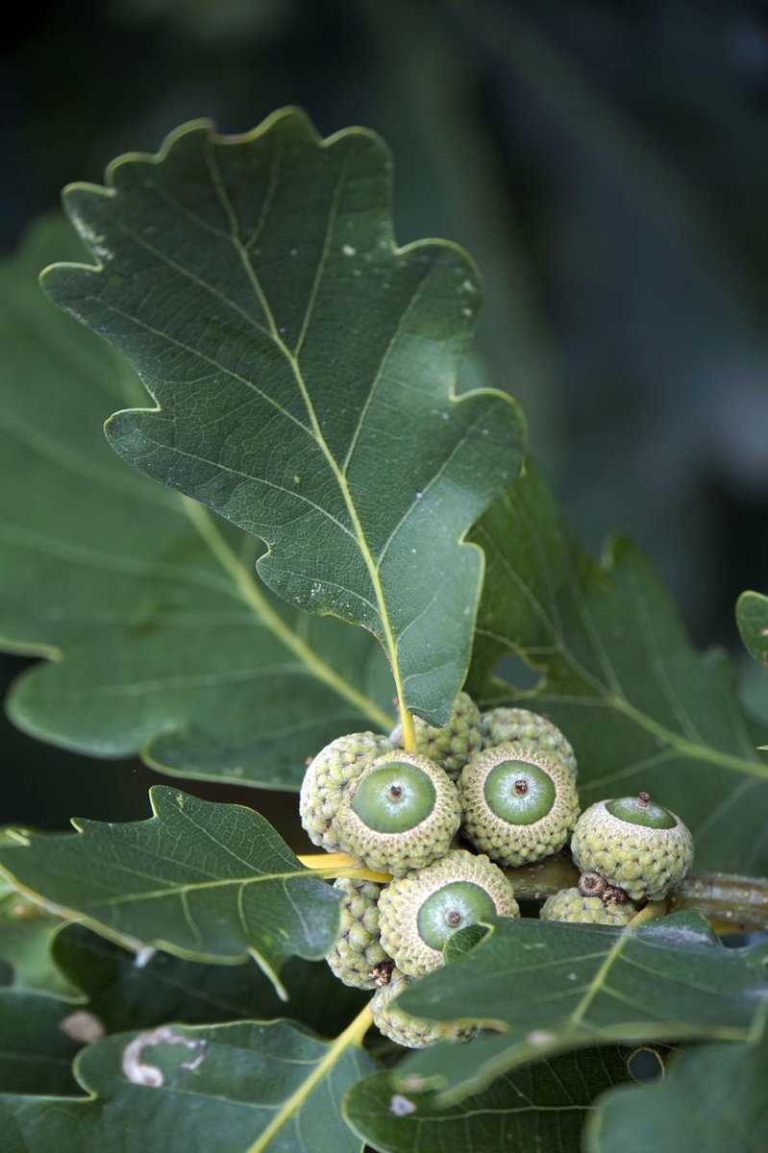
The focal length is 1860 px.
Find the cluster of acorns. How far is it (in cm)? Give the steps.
Pixel: (490, 818)
Opposite edges: (334, 883), (674, 814)
Apparent size = sqrt((674 - 334)^2 + (883 - 814)^2) = 347 px
Physical size: about 4.0 cm
Distance from the camera = focal length * physical size / apparent size = 1860 * 4.0 / 347 = 21.4 cm
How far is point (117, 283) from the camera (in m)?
0.210
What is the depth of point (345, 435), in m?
0.220
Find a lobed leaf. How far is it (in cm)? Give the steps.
Pixel: (302, 376)
Opposite edges: (168, 140), (468, 662)
Apparent size = sqrt((468 - 168)^2 + (662 - 140)^2) = 602 px
Physical size: about 7.0 cm
Distance from the camera = focal length * physical size / apparent size = 1860 * 7.0 / 602 = 21.6 cm
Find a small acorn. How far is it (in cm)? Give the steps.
Pixel: (439, 907)
Opposite edges: (382, 945), (500, 869)
Apparent size = sqrt((500 - 382)^2 + (945 - 869)^2) = 140 px
Physical size: about 1.6 cm
Distance from the camera = focal length * physical size / apparent size = 1860 * 1.6 / 140 = 21.3 cm
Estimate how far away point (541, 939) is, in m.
0.200
